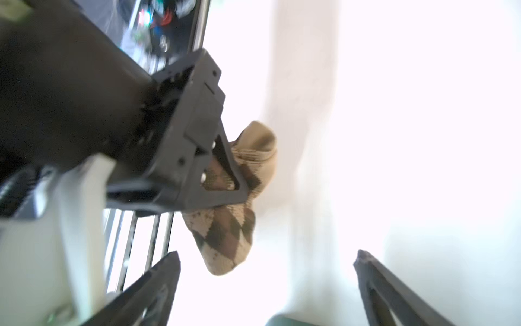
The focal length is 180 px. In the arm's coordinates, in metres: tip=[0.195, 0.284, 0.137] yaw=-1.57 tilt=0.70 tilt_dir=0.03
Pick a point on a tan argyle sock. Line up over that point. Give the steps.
Tan argyle sock: pixel (225, 234)
Where the gripper would land: (267, 229)
Gap right in the picture ≈ -0.028 m
Gap up in the picture ≈ 0.008 m, ignoring height (the point only appears below the landing spot because of the viewpoint)
Picture right, in the arm's axes = (cos(yaw), sin(yaw)) = (cos(-1.57), sin(-1.57)) = (0.001, -1.000)
Picture up, in the arm's axes = (-sin(yaw), cos(yaw)) = (1.000, 0.001)
Move = gap right × picture right + gap up × picture up = -0.028 × (0.001, -1.000) + 0.008 × (1.000, 0.001) = (0.008, 0.028) m
Target = tip + move = (0.195, 0.284) + (0.008, 0.028) = (0.203, 0.312) m
Distance to move = √(0.008² + 0.028²) = 0.029 m
Lined up to begin with (within 0.02 m)? 0.029 ≥ 0.02, so no
